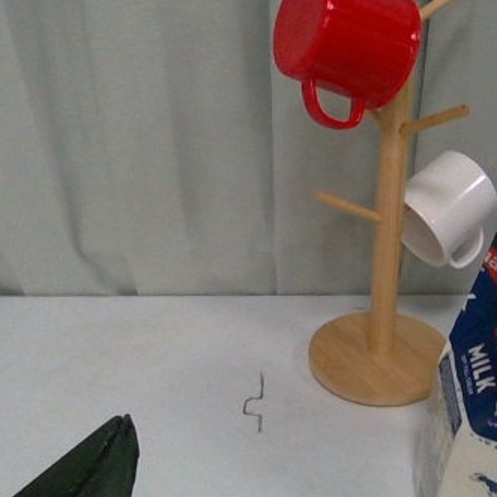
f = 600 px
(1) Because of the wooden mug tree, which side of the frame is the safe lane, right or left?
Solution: Left
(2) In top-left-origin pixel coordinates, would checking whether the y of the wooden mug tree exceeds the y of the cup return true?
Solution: Yes
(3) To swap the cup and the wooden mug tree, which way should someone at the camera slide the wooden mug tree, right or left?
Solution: Right
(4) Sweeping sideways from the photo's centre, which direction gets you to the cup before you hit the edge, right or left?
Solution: Right
